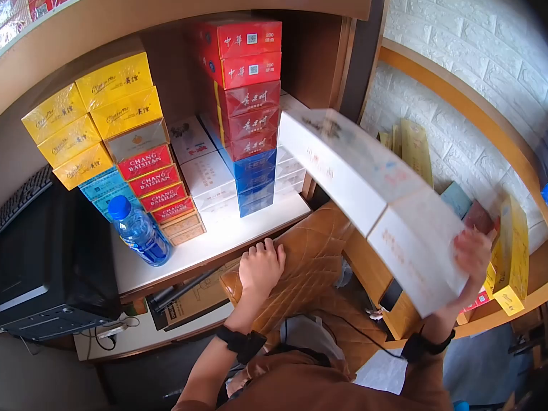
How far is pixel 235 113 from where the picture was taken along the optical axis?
0.31m

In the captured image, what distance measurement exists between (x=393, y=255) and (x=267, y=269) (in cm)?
25.8

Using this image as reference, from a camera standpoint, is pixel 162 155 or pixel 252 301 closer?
pixel 162 155

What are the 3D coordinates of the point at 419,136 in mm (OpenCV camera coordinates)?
(415, -192, 501)

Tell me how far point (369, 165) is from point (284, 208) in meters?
0.38

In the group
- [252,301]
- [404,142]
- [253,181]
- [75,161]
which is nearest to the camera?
[75,161]

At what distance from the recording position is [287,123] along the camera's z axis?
0.27 metres

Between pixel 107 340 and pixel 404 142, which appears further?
pixel 107 340

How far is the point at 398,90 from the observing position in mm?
581

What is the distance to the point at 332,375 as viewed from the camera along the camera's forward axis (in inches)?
11.92

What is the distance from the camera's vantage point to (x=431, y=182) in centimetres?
40.8

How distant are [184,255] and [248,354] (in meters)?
0.26

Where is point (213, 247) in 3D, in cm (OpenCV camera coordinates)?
(-14.1, 9.9, 50.2)

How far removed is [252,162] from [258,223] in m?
0.21

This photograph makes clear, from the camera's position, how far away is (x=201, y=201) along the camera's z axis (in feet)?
1.36

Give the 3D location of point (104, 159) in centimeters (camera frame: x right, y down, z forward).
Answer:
(-23.1, -6.6, 23.1)

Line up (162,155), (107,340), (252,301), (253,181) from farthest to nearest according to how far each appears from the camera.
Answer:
(107,340) > (253,181) > (252,301) > (162,155)

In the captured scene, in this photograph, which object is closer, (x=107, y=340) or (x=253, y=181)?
(x=253, y=181)

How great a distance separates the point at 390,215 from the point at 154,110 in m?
0.28

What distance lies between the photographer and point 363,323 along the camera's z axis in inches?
32.04

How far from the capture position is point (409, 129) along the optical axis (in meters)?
0.52

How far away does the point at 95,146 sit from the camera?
211 mm

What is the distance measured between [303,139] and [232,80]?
0.418 ft
